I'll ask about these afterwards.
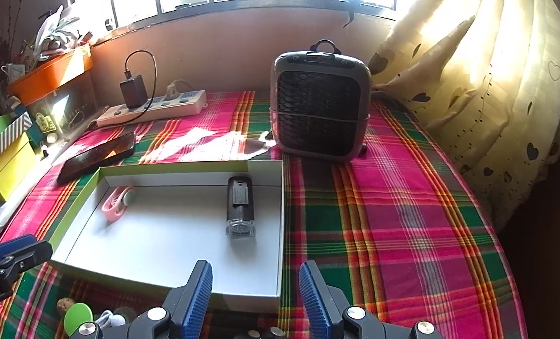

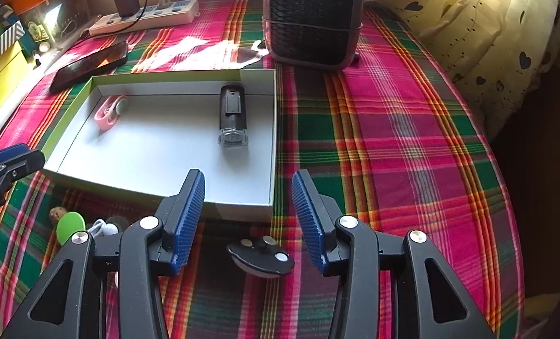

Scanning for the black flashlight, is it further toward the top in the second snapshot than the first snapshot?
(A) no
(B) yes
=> B
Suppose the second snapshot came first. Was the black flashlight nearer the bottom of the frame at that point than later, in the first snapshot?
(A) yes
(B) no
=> B
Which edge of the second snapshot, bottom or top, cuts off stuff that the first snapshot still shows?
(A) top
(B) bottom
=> A
